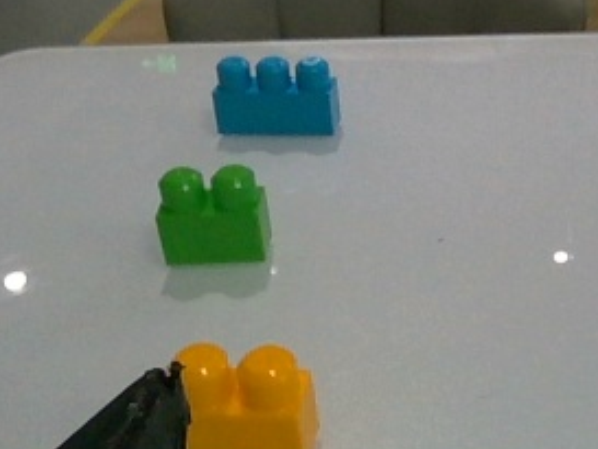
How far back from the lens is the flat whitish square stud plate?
not in this picture
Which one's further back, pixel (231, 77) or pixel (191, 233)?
pixel (231, 77)
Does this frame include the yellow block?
yep
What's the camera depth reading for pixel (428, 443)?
~43.0 centimeters
